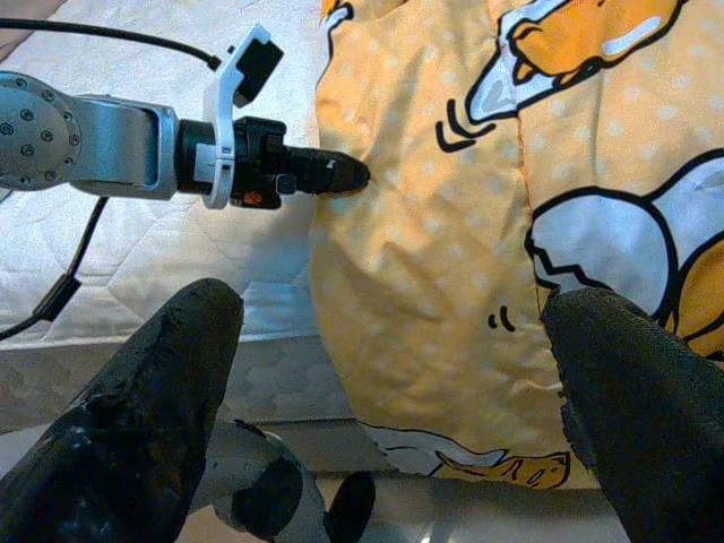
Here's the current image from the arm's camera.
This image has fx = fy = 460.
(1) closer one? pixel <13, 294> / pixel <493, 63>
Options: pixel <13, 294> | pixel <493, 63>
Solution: pixel <493, 63>
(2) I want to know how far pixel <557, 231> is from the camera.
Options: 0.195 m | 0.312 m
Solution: 0.312 m
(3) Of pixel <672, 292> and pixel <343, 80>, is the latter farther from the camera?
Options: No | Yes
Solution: Yes
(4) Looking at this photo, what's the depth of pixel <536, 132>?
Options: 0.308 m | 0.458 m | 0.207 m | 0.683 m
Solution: 0.308 m
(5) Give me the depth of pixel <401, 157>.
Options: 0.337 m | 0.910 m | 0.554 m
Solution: 0.337 m
